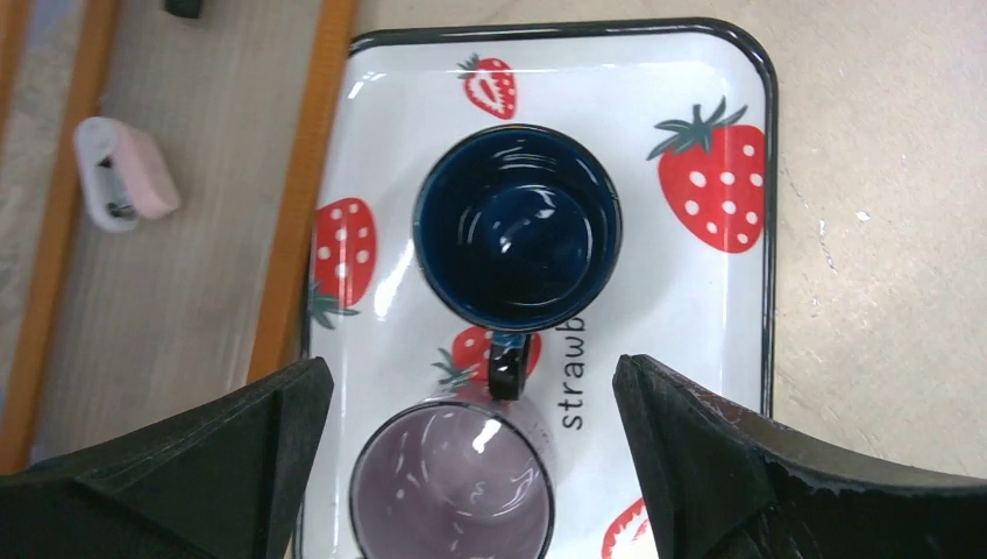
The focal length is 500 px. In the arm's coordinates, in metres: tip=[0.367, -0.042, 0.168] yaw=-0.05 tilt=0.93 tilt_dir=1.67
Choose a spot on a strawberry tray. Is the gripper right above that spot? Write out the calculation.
Strawberry tray: at (655, 90)
Where the gripper would land: (513, 355)
Error right in the image ≈ 0.072 m
Error up in the image ≈ 0.148 m
Image right, in the arm's axes = (cos(yaw), sin(yaw)) = (cos(-0.05), sin(-0.05)) = (0.999, -0.050)
Image up, in the arm's axes = (-sin(yaw), cos(yaw)) = (0.050, 0.999)
Move = error right × image right + error up × image up = 0.072 × (0.999, -0.050) + 0.148 × (0.050, 0.999) = (0.079, 0.144) m
Target = tip + move = (0.367, -0.042) + (0.079, 0.144) = (0.446, 0.102) m
Length of the move = √(0.079² + 0.144²) = 0.164 m
Lined up (within 0.02 m)? 0.164 ≥ 0.02, so no
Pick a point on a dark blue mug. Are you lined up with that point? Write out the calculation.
Dark blue mug: at (516, 221)
Where the gripper would land: (513, 355)
Error right in the image ≈ -0.008 m
Error up in the image ≈ 0.072 m
Image right, in the arm's axes = (cos(yaw), sin(yaw)) = (cos(-0.05), sin(-0.05)) = (0.999, -0.050)
Image up, in the arm's axes = (-sin(yaw), cos(yaw)) = (0.050, 0.999)
Move = error right × image right + error up × image up = -0.008 × (0.999, -0.050) + 0.072 × (0.050, 0.999) = (-0.004, 0.072) m
Target = tip + move = (0.367, -0.042) + (-0.004, 0.072) = (0.363, 0.030) m
Length of the move = √((-0.004)² + 0.072²) = 0.072 m
Lined up (within 0.02 m)? 0.072 ≥ 0.02, so no
